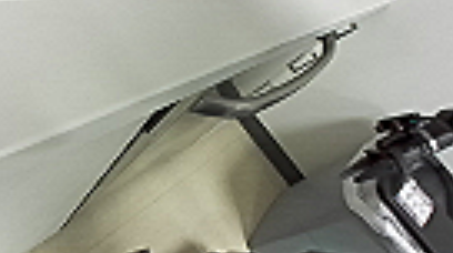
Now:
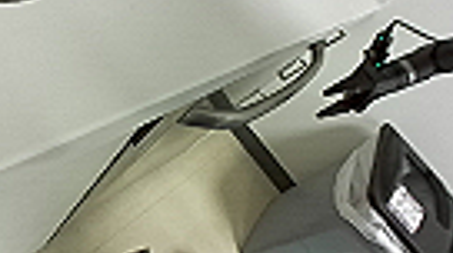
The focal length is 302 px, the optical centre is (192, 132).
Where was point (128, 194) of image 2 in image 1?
[138, 184]
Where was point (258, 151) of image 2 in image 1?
[267, 144]
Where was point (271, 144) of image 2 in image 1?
[281, 137]
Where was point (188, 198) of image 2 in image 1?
[197, 188]
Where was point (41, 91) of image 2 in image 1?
[61, 80]
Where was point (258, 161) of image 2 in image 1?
[267, 154]
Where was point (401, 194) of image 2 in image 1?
[411, 188]
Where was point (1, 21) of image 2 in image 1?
[23, 14]
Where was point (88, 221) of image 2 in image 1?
[99, 209]
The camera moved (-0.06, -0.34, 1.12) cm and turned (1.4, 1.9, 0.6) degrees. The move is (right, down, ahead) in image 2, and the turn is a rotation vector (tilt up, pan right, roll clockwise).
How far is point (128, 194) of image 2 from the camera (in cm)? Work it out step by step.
In image 1: (138, 184)
Lens distortion: small
Without the rotation = (138, 184) rotated by (-1.4, -1.9, -0.6) degrees = (128, 193)
Parallax in y = 193 - 194 = -1 px, too small to triangulate
Estimated depth ≈ 116.8 cm
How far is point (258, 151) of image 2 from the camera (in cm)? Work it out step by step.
In image 1: (267, 144)
Lens distortion: small
Without the rotation = (267, 144) rotated by (-1.4, -1.9, -0.6) degrees = (257, 151)
Parallax in x = 257 - 258 = -1 px, too small to triangulate
Estimated depth ≈ 165.8 cm
